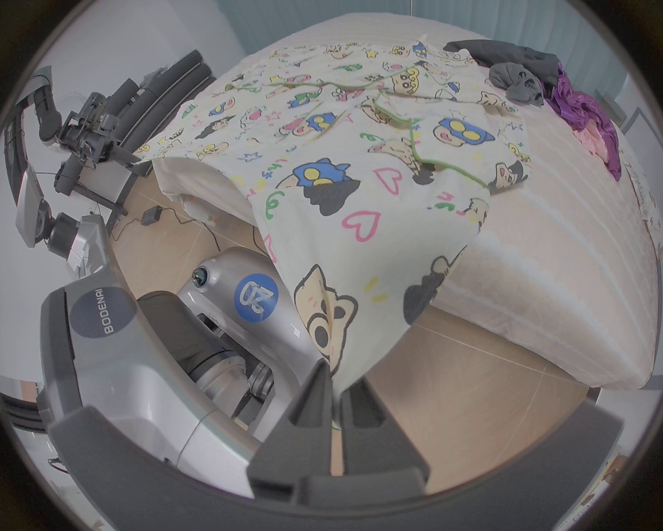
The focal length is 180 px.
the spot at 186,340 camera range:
18 cm
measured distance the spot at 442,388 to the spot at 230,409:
58 cm
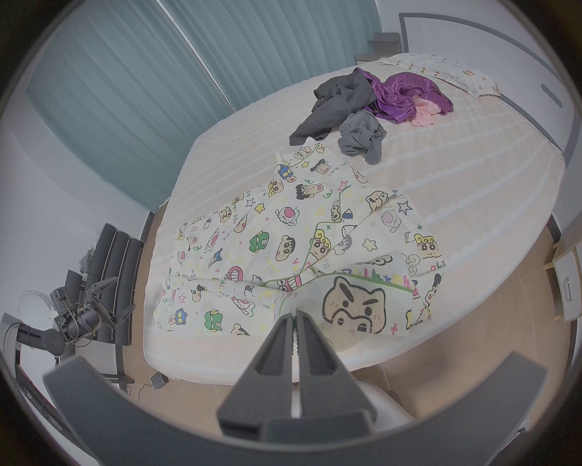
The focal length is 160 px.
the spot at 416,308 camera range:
14 cm
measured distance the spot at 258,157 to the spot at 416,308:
55 cm
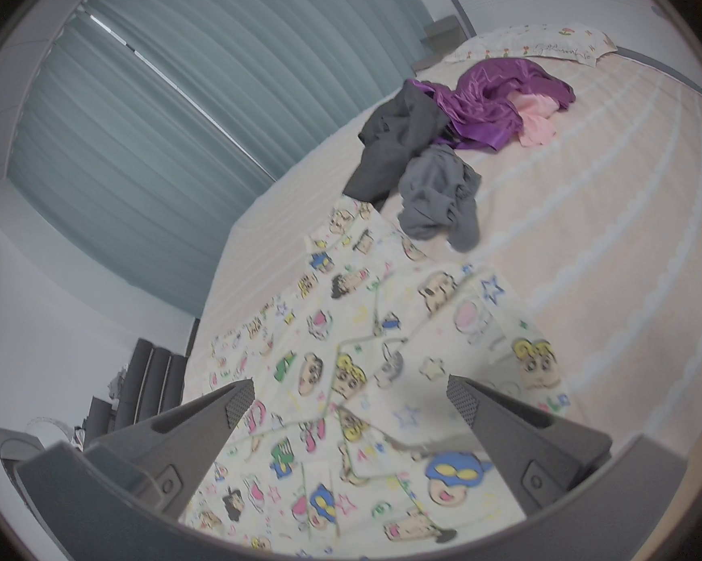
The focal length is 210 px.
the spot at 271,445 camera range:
22 cm
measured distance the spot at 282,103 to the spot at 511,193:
141 cm
